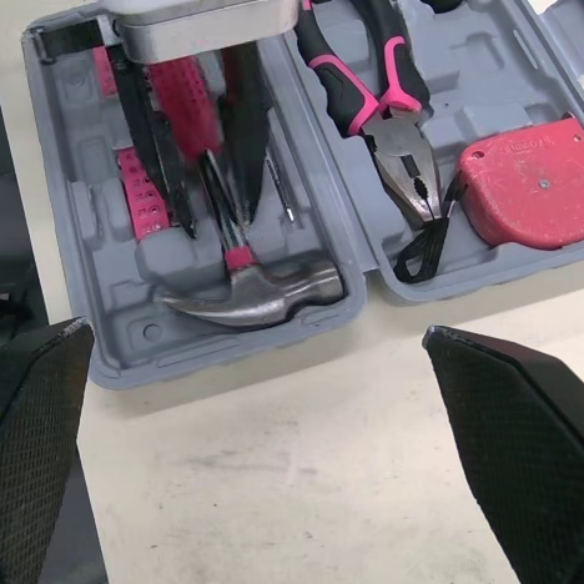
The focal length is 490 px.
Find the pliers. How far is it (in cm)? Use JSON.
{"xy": [387, 117], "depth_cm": 22.9}
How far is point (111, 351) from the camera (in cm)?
20.6
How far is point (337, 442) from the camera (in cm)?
20.1
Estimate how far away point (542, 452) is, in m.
0.067
